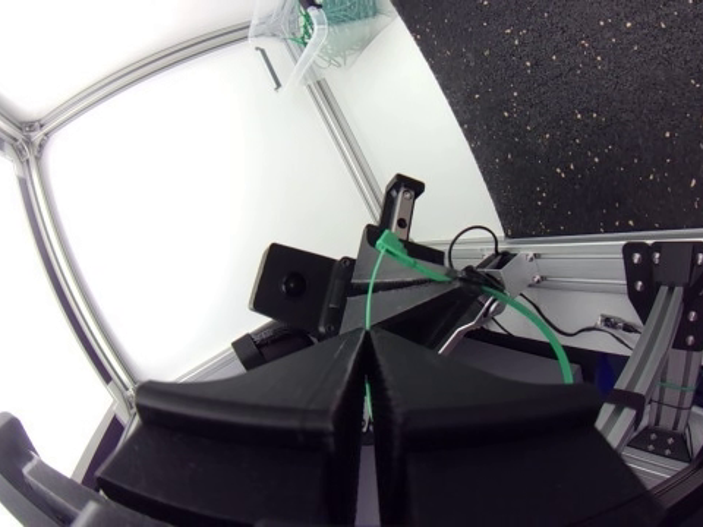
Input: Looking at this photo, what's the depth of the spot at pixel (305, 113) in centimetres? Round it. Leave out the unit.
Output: 78
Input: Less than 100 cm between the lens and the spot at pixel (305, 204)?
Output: Yes
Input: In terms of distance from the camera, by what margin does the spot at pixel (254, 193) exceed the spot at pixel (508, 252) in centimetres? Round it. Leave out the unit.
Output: 25
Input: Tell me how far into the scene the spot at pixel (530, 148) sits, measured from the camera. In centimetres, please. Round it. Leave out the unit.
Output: 39
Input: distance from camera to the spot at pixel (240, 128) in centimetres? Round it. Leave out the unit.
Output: 72
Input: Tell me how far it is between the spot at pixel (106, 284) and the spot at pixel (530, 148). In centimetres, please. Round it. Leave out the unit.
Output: 86
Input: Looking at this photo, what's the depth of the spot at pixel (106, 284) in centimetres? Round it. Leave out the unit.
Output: 61
